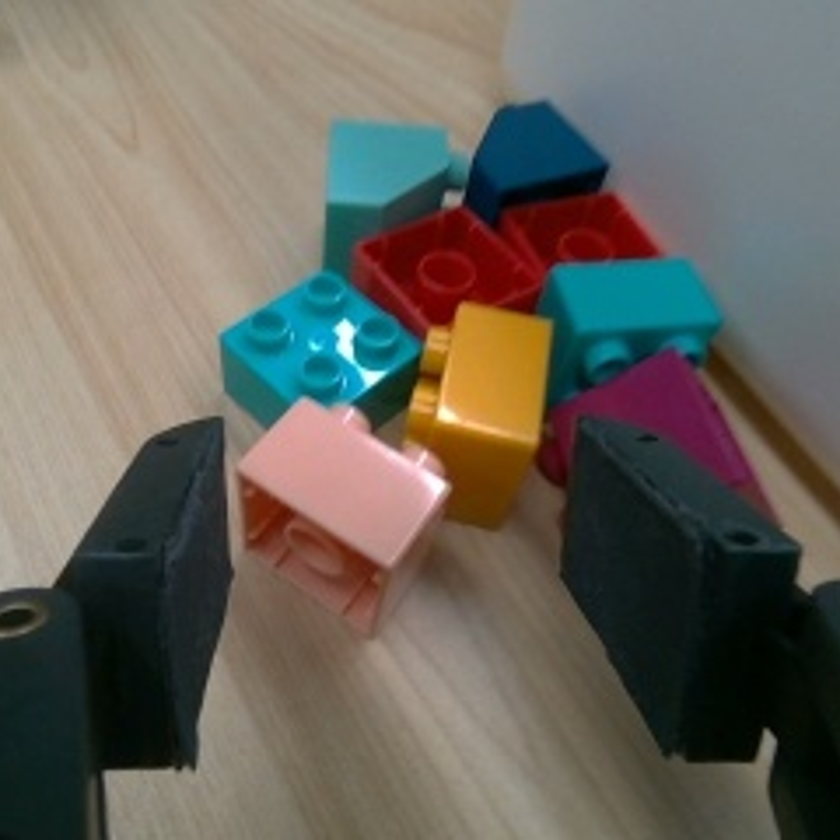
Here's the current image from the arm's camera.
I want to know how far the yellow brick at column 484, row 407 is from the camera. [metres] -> Maybe 0.137 metres.
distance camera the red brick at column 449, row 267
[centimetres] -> That's 17.5 centimetres.
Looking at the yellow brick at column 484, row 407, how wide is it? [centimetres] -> Close to 2.4 centimetres.
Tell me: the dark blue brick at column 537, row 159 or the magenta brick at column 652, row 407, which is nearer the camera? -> That's the magenta brick.
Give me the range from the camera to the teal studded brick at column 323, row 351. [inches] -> 6.0 inches from the camera.
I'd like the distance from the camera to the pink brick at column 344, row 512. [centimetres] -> I'd say 12.5 centimetres.
